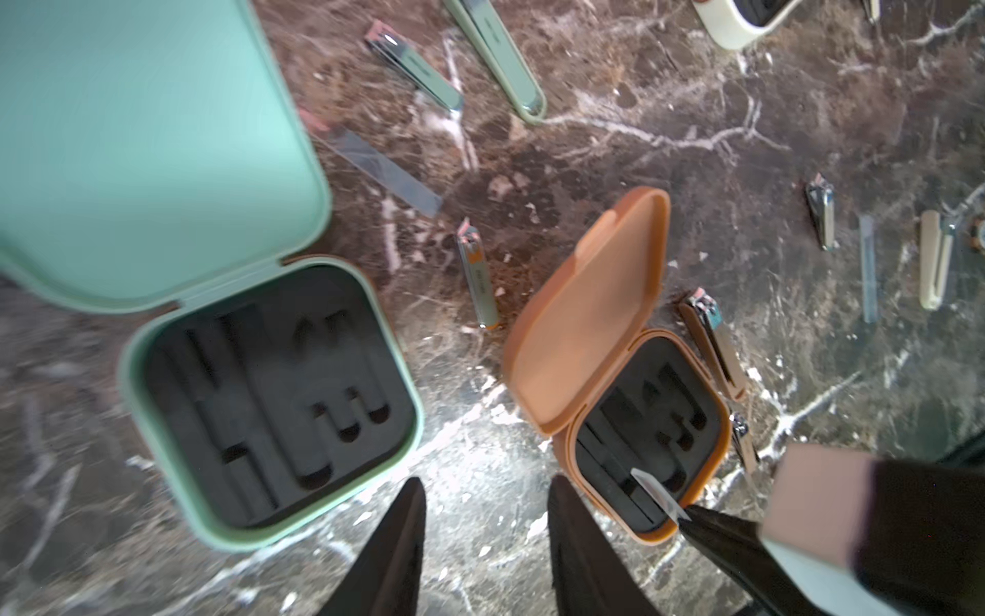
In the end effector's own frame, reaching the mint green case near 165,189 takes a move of 4.7 inches left, 2.5 inches up and 2.8 inches forward.
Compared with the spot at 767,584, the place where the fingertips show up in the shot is higher.
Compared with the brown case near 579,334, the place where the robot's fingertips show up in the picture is lower.
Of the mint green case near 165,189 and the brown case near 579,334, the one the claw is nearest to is the brown case.
